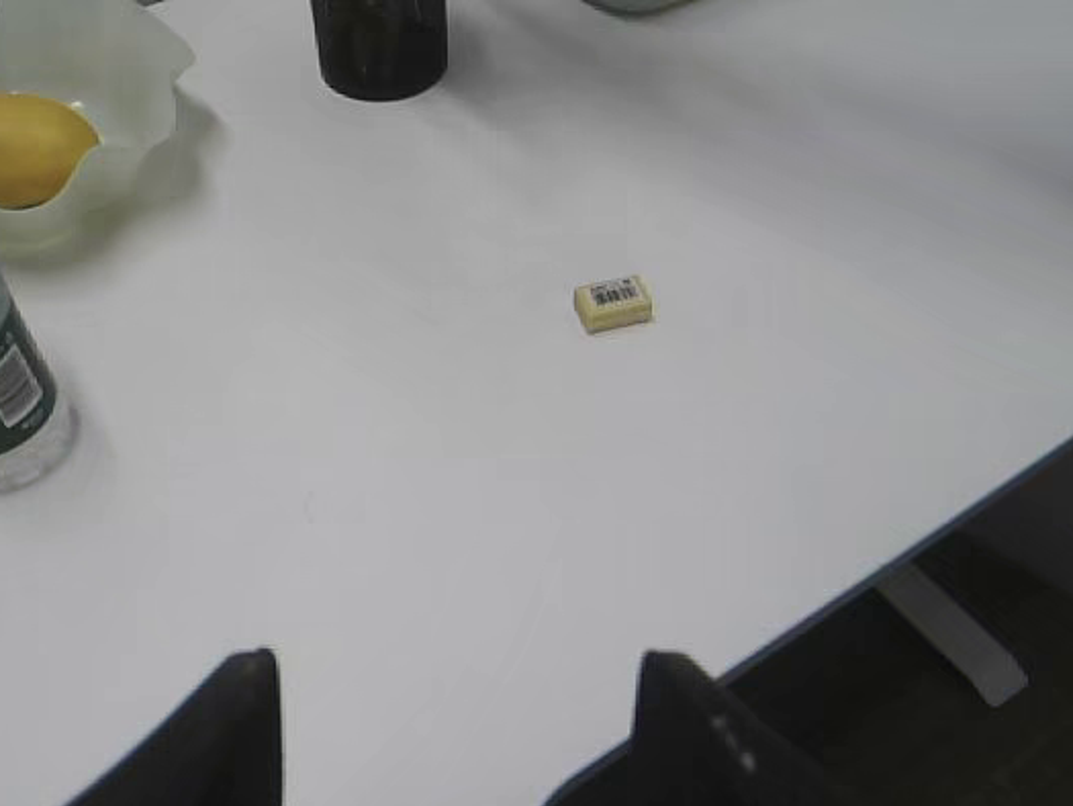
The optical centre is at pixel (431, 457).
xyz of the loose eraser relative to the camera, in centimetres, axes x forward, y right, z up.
(46.6, 8.7, 6.8)
